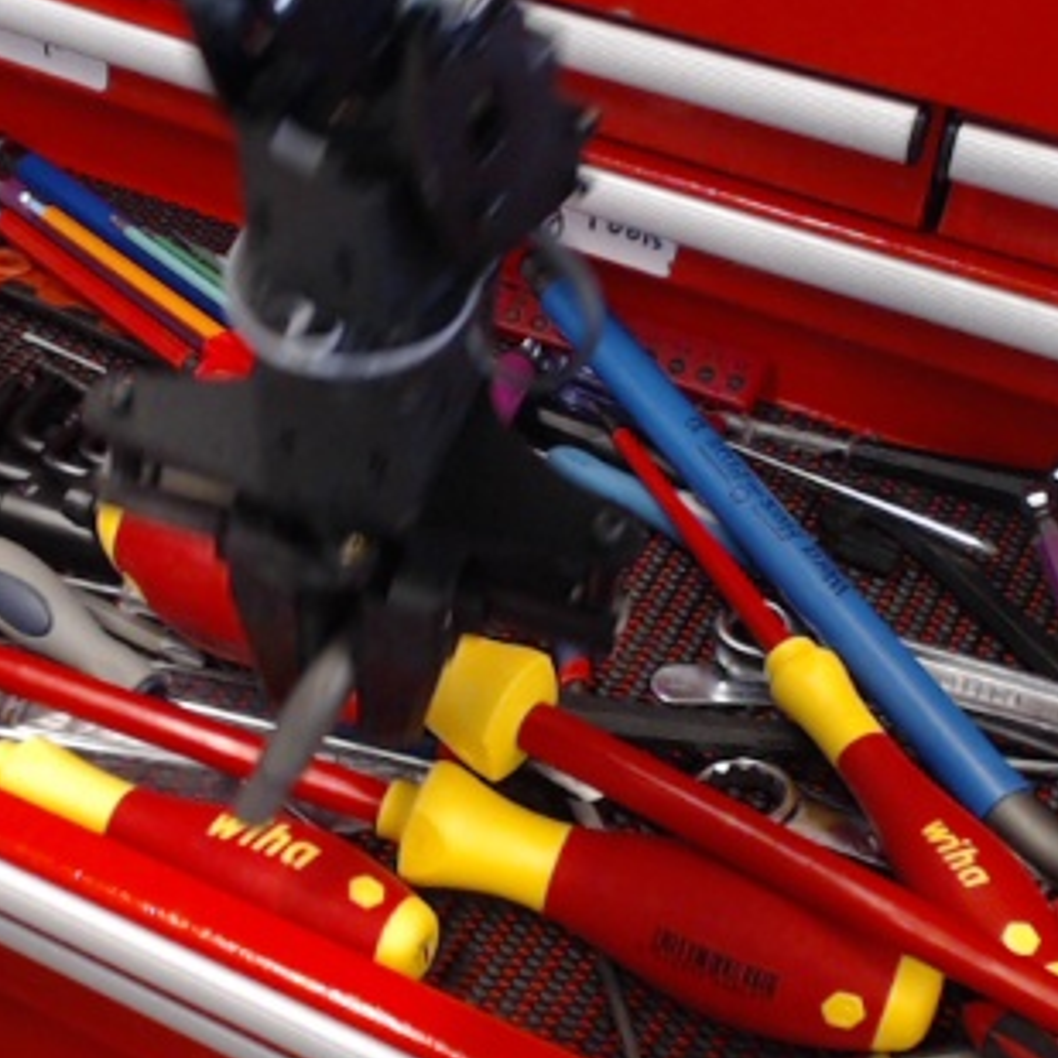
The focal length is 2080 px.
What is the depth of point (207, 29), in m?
0.297
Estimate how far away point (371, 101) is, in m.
0.302
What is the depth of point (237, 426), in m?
0.370
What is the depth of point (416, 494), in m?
0.347
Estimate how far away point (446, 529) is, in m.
0.354
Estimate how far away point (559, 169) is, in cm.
31.9
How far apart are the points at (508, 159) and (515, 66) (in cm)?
1.6
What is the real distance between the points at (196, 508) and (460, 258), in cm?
9.4
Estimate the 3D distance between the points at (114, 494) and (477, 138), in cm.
12.5
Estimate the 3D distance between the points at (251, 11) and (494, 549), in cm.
13.4
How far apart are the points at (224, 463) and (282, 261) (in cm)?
5.5
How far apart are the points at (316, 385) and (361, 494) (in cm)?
3.5
